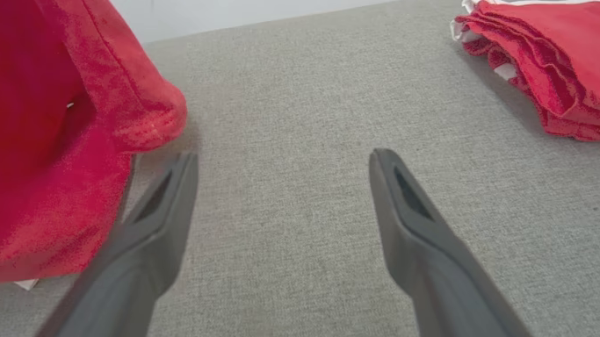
less depth (point (509, 334) vs point (21, 323))	point (509, 334)
measured distance point (422, 111) to point (359, 318) (cm)	14.4
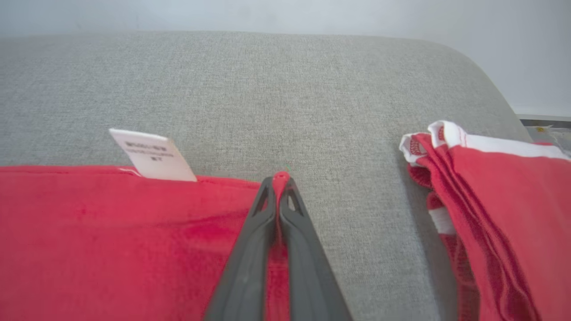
less depth (point (84, 11) vs point (507, 63))	point (84, 11)
measured distance point (204, 128) to point (105, 198) (cm)	7.7
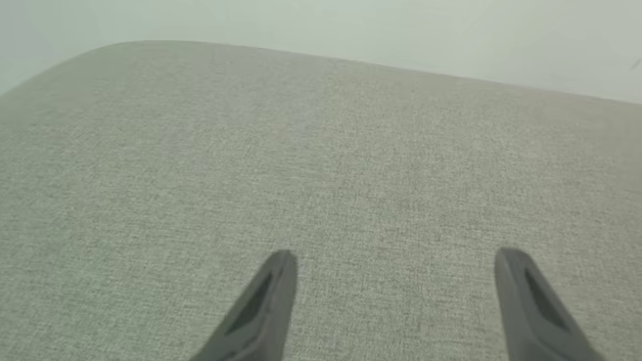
less depth (point (46, 110) vs point (595, 56))	point (46, 110)
measured distance point (639, 193) to point (132, 110) (cm)	33.0
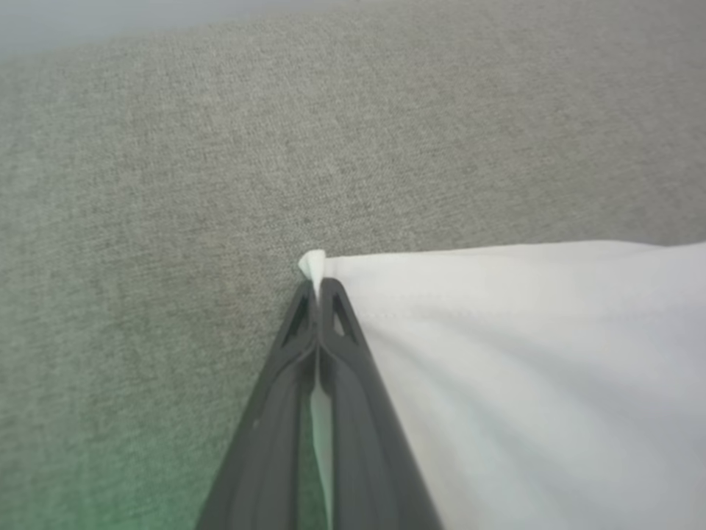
less depth (point (641, 220) vs point (701, 79))	point (641, 220)
measured distance point (527, 68) to point (451, 50) (cm)	2.8
